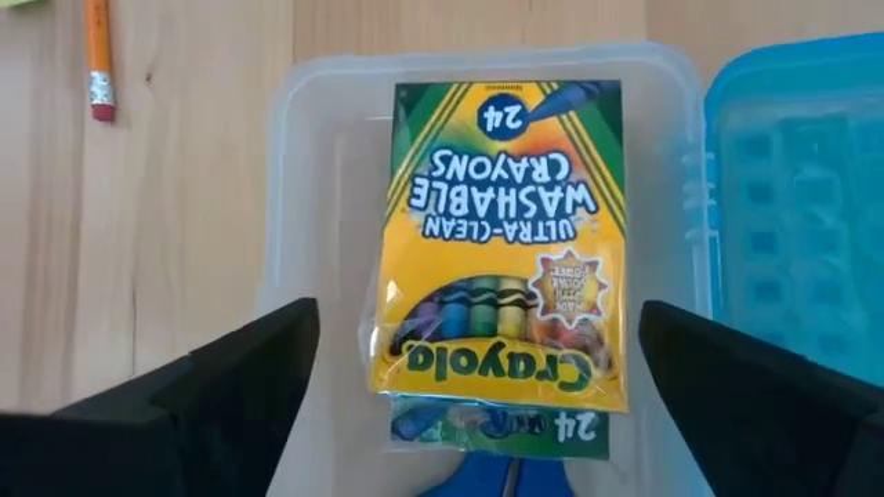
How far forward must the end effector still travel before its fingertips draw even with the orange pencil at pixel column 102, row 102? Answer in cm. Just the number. 9.7
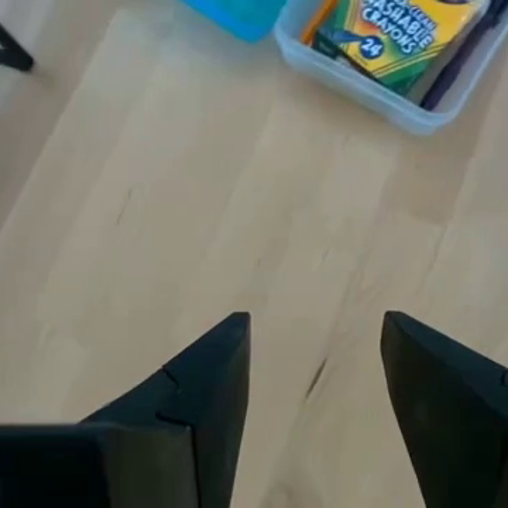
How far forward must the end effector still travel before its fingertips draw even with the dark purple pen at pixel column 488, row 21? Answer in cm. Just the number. 24.6
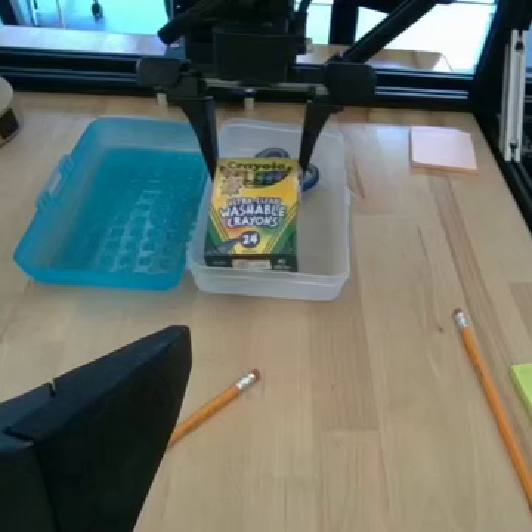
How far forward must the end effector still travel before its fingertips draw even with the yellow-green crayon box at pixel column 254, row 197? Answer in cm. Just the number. 28.8
